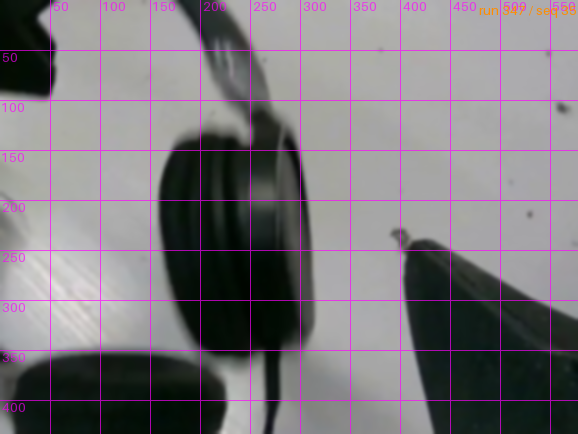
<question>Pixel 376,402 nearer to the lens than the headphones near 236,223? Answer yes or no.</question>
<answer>no</answer>
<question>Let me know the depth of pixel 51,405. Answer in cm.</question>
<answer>20 centimetres</answer>
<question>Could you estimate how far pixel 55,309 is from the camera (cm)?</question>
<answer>48 centimetres</answer>
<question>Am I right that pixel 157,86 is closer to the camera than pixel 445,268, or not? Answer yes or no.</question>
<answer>no</answer>
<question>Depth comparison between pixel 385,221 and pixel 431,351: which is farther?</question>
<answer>pixel 385,221</answer>
